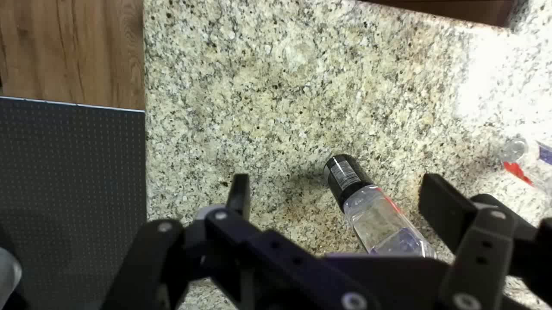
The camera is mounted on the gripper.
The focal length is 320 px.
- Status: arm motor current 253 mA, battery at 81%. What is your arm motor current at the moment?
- 253 mA
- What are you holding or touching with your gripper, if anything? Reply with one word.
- Nothing
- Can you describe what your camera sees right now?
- I see a speckled granite countertop with a clear, black-capped bottle lying on it near my black gripper, another clear item at the right edge, and a dark mat and wood surface on the left.
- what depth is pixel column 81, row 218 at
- 151.0cm, roughly.
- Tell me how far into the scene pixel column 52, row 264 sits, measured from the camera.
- Estimated at 160.1cm.
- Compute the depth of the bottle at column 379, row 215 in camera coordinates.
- About 38.9cm from the camera.
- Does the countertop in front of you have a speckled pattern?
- Yes, the countertop is speckled.
